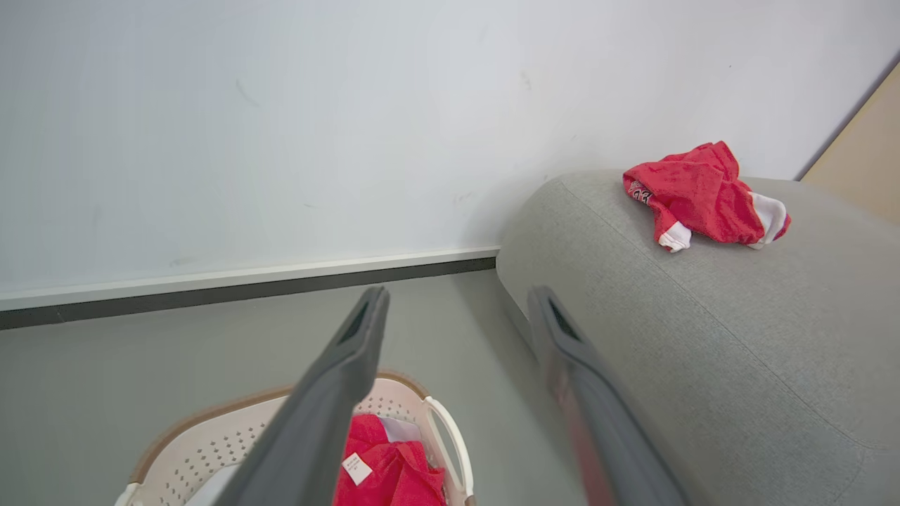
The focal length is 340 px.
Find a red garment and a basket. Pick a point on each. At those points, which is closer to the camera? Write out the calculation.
Red garment: at (689, 187), depth ≈ 42.9 cm
Basket: at (207, 443), depth ≈ 35.7 cm
Comparison: 35.7 < 42.9
Answer: basket
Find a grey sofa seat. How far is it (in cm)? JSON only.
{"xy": [745, 336], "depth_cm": 35.9}
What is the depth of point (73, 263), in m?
0.479
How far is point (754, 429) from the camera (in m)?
0.332
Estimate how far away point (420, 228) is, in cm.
70.5
